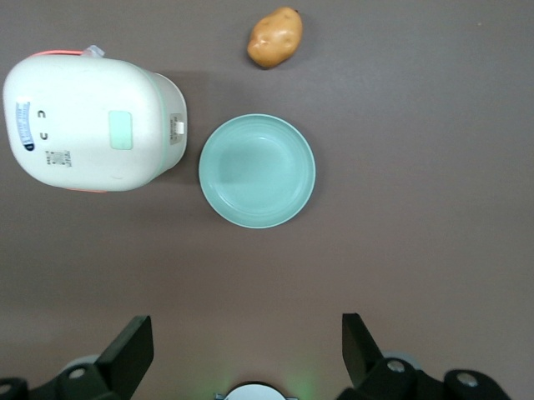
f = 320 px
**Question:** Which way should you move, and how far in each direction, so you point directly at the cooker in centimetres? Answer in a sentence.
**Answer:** For the TCP to aim directly at the cooker, the required in-plane correction is 20.5 cm left and 11.2 cm up.

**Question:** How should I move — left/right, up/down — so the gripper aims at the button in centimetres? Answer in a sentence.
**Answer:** The alignment correction needed for the button in the gripper's own frame is 16.6 cm left and 10.7 cm up.

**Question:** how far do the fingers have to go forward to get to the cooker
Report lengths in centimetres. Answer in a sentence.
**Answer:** The along-axis distance from the fingertips to the cooker works out to 23.3 cm.

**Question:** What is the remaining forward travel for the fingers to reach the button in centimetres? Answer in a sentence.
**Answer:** Only counting the approach direction, the button is forward of the fingertip plane by 23.4 cm.

